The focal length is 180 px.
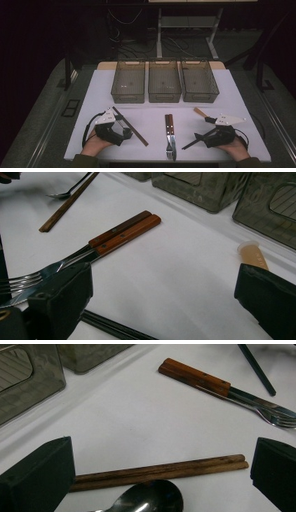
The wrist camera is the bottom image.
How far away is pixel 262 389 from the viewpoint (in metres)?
0.265

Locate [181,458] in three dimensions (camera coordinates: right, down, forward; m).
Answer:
(0.031, 0.028, 0.170)

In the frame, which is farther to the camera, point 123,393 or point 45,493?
point 123,393

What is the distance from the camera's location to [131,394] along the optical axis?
0.221 m

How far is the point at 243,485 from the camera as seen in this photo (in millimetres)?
159

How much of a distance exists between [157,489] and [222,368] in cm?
23.8

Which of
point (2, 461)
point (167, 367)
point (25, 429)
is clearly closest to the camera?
point (2, 461)

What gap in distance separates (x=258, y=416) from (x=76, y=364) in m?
0.232

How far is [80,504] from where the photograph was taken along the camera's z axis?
0.433ft

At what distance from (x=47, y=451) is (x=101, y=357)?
205mm

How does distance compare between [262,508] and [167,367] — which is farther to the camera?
[167,367]

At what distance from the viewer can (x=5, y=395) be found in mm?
156

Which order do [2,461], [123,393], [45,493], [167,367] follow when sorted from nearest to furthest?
[45,493]
[2,461]
[123,393]
[167,367]

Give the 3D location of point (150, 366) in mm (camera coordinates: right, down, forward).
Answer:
(4, -91, 268)

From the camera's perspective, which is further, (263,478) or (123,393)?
(123,393)

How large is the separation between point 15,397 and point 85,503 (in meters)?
0.117

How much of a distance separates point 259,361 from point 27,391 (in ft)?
1.169

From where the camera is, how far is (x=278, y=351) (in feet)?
1.193

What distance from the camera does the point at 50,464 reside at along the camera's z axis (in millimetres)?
69

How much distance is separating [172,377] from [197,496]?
0.536 ft

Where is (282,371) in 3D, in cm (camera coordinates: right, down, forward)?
(23.0, -9.7, 31.1)

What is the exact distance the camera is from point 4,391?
153mm

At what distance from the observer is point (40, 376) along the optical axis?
17.7 cm
